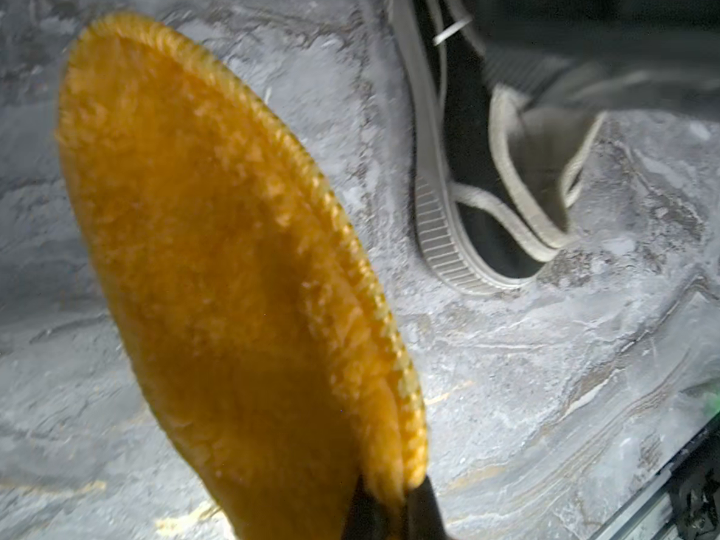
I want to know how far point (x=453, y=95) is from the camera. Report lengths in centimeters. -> 18.3
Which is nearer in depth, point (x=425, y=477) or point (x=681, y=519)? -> point (x=425, y=477)
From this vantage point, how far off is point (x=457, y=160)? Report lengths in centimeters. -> 19.0
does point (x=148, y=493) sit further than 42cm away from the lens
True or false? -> False
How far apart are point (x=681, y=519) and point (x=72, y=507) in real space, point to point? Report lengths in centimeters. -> 42.7
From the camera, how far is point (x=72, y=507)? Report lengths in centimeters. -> 18.3
